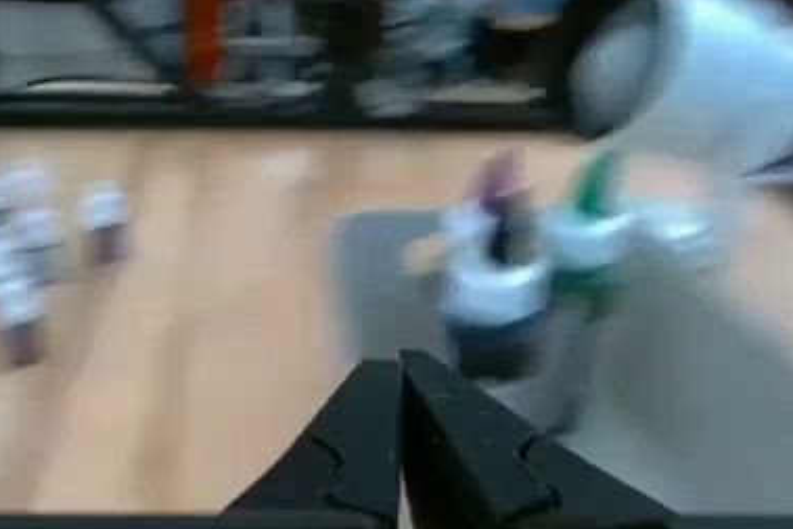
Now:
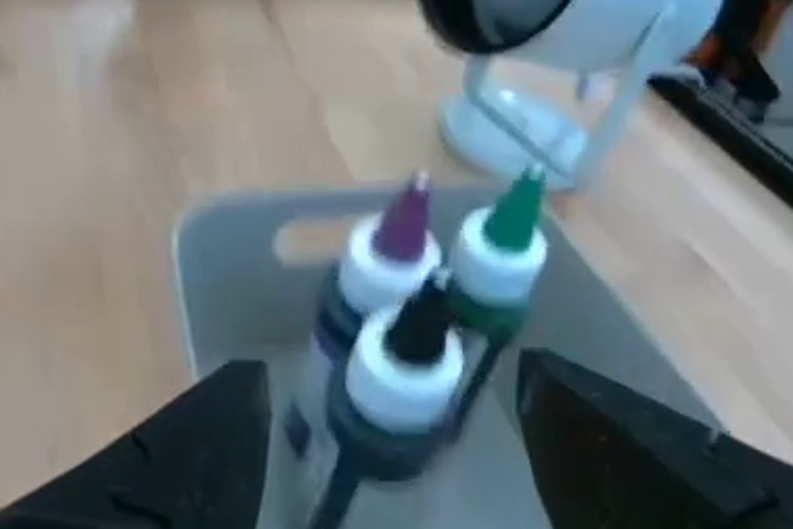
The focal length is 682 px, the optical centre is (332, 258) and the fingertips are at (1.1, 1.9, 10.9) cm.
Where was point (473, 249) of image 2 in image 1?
[564, 222]
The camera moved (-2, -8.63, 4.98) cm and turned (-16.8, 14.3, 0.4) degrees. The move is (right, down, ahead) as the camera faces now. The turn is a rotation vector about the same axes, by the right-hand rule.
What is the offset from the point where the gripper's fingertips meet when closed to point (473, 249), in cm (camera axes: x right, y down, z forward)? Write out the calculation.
Match in image 1: (564, 222)
Lens distortion: small
Corrected for the turn = (564, 222) rotated by (16.8, -14.3, -0.4) degrees = (392, 18)
Parallax in y = 18 − 249 = -231 px
Pixels from centre = 18 − 258 = -240 px
Depth = (focal length × move down − pixels from centre × move ahead) ÷ parallax = (682 × (-8.63) − (-240) × 4.98) ÷ (-231) = (-5885.66 − (-1195.2)) ÷ (-231) = -4690.46 ÷ (-231) = 20.3 cm
Right of the camera = (x − centre x) × depth ÷ focal length = (473 − 332) × 20.3 ÷ 682 = 4.2 cm
Down from the camera = (y − centre y) × depth ÷ focal length = (249 − 258) × 20.3 ÷ 682 = -0.3 cm
From the fingertips = (right, down, depth) − fingertips = (4.2, -0.3, 20.3) − (1.1, 1.9, 10.9) = (3.1, -2.2, 9.4) cm
Between the fingers? no
